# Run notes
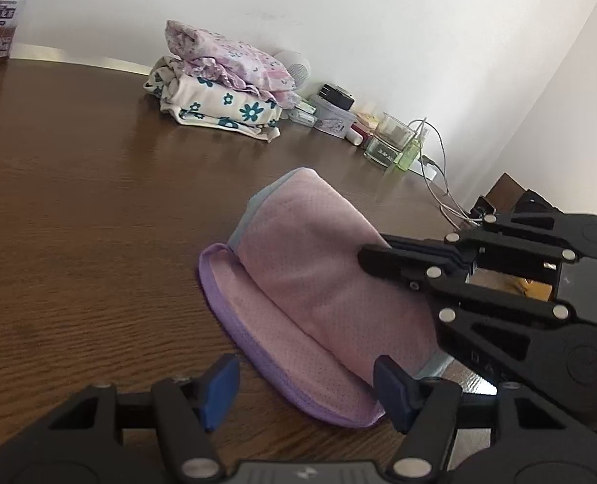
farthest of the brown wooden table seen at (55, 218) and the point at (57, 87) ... The point at (57, 87)
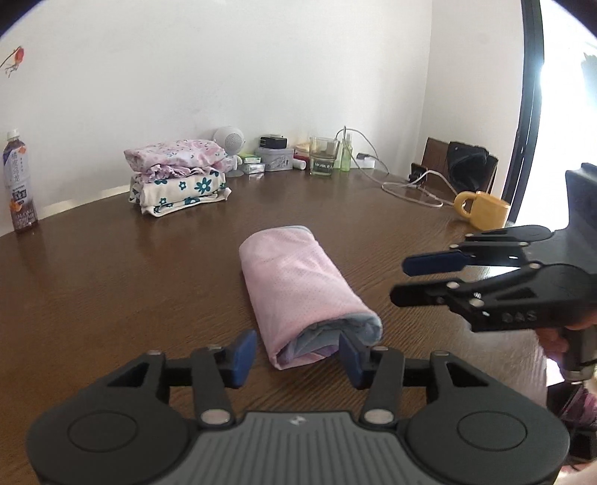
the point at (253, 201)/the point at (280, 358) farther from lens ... The point at (253, 201)
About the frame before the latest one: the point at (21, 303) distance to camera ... 133mm
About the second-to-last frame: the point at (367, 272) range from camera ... 195mm
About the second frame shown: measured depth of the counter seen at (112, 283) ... 262mm
